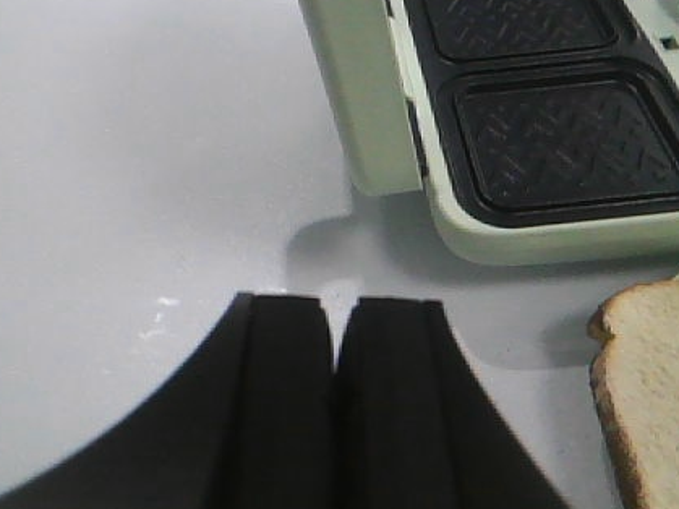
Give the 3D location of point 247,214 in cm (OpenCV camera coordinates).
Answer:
(-5.6, -2.4, 48.4)

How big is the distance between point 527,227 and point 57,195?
0.967ft

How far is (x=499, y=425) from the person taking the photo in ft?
0.29

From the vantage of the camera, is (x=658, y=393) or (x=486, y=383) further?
(x=486, y=383)

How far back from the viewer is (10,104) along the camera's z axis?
0.56 m

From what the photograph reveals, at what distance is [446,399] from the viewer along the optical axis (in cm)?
9.3

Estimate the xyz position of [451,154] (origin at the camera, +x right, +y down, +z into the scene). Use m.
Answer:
(0.060, -0.053, 0.422)

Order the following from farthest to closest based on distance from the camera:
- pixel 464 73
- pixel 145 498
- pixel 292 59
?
1. pixel 292 59
2. pixel 464 73
3. pixel 145 498

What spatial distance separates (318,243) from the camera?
466mm

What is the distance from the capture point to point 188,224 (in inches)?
18.99

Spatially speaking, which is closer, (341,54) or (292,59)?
(341,54)

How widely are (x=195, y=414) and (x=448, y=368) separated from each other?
0.03 m

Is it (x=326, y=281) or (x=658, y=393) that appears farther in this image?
(x=326, y=281)

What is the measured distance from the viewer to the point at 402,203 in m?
0.48

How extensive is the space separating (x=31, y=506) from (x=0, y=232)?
45.5cm

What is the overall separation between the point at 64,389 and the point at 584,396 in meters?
0.26

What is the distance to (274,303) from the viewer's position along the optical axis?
0.377ft

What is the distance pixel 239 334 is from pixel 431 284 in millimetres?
343

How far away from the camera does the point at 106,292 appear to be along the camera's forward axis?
454 millimetres

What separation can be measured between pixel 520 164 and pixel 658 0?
0.566 ft

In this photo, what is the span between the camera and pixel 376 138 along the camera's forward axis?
1.087 feet

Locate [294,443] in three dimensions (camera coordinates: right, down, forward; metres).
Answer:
(-0.005, 0.020, 0.086)

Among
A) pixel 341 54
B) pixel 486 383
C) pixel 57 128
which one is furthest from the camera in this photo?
pixel 57 128
